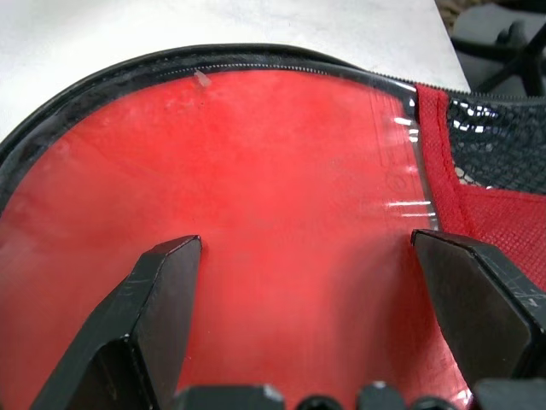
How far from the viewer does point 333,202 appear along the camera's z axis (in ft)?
0.375

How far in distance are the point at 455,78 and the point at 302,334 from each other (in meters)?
0.130

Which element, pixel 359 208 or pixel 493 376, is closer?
pixel 493 376

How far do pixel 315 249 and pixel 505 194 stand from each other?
0.069m

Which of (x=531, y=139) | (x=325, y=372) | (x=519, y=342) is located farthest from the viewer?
(x=531, y=139)

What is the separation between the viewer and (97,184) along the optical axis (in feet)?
0.363

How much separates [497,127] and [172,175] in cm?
11.9

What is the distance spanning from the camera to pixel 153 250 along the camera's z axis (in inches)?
3.30

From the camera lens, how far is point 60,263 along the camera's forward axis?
0.327 ft

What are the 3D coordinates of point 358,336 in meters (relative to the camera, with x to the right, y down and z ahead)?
(0.025, 0.038, 0.097)

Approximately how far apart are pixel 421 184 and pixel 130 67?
0.117m

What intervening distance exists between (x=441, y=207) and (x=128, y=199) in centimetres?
10.4

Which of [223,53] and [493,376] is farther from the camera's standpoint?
[223,53]

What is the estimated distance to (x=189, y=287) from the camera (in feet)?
0.296

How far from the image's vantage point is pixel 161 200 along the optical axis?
0.111m

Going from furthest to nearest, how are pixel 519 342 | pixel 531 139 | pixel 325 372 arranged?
pixel 531 139 → pixel 325 372 → pixel 519 342

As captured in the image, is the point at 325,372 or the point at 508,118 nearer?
the point at 325,372

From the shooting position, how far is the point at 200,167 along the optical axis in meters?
0.117

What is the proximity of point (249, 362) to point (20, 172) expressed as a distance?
0.096 meters

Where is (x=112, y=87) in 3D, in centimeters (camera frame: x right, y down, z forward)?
(-6.1, -4.5, 12.7)

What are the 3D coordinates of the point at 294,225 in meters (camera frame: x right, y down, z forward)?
(0.007, 0.006, 0.110)

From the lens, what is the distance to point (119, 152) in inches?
4.60

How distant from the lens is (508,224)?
0.356 feet
